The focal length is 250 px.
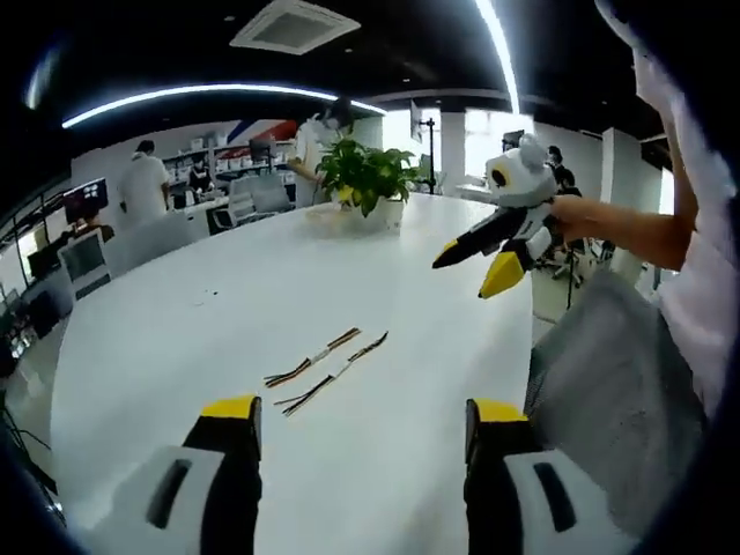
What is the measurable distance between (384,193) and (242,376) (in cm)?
68.4

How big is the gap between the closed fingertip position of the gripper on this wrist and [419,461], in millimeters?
142

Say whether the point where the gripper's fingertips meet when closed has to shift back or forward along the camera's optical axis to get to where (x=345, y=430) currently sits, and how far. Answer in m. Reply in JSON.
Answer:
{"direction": "forward", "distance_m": 0.095}

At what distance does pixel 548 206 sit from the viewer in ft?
0.681

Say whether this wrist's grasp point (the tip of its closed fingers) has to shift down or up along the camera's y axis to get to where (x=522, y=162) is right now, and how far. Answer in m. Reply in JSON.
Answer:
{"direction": "up", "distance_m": 0.186}

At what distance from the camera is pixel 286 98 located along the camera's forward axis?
4165 millimetres

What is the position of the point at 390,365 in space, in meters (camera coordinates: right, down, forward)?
(0.029, 0.103, 0.304)

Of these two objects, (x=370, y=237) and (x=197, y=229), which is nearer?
(x=370, y=237)

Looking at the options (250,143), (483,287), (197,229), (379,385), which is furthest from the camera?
(250,143)

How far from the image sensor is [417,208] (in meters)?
1.260

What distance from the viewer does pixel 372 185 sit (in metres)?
0.734

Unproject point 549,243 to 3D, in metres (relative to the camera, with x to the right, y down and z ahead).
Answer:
(0.211, -0.050, 0.222)

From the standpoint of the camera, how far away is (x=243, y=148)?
4.646 m

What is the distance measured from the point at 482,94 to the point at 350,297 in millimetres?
5677

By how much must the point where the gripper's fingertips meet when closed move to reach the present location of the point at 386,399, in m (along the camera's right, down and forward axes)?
(0.024, 0.078, 0.132)

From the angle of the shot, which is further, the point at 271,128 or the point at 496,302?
the point at 271,128

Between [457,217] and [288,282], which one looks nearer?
[288,282]

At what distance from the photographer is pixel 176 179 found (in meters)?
3.693

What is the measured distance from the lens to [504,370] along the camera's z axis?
0.916 ft

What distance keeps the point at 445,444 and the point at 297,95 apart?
6.057m

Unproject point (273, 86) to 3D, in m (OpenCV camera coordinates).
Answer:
(-1.753, -3.722, 3.126)

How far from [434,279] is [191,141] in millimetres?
6130

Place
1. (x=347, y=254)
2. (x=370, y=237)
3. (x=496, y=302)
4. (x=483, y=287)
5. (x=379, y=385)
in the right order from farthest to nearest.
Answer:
(x=370, y=237), (x=347, y=254), (x=496, y=302), (x=379, y=385), (x=483, y=287)

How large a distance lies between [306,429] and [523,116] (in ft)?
20.261

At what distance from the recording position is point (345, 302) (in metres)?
0.441

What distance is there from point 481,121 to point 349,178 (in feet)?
17.990

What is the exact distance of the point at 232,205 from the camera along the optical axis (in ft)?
8.147
